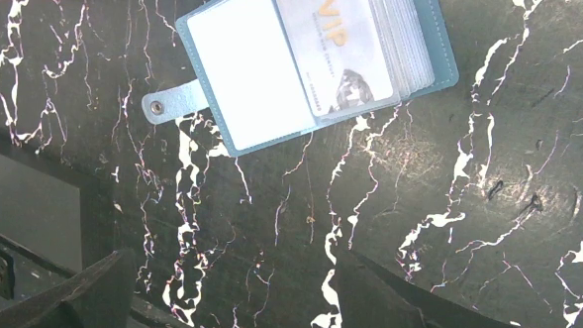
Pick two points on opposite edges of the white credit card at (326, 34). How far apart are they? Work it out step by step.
True span ≈ 5.2 cm
Edges: (290, 45), (373, 22)
Span in the image = √((373 − 290)² + (45 − 22)²) = 86 px
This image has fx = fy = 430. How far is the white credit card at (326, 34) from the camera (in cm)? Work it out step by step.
Distance from the camera = focal length × true span / span in the image = 430 × 5.2 / 86 = 26.0 cm
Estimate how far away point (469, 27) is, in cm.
23.3
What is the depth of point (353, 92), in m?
0.252
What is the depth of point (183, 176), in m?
0.360
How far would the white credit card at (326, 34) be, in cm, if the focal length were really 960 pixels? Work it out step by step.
Distance from the camera = focal length × true span / span in the image = 960 × 5.2 / 86 = 58.0 cm
